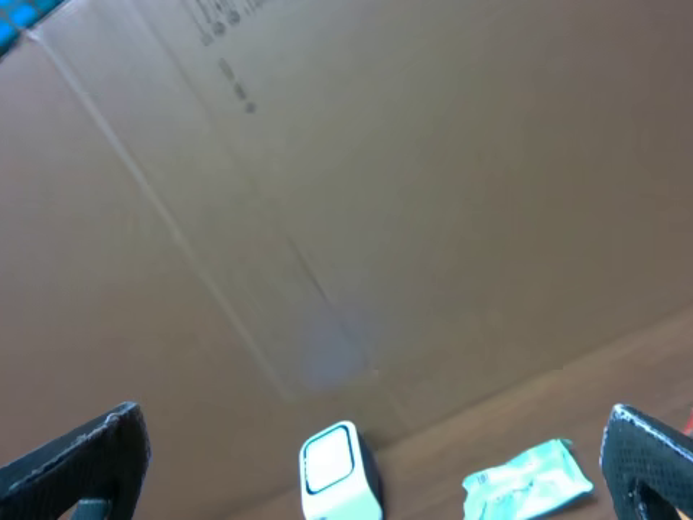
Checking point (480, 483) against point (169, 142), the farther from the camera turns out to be point (169, 142).
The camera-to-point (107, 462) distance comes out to 8.4 cm.
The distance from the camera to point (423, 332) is 67.8 cm.
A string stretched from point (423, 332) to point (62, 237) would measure 56.4 cm.
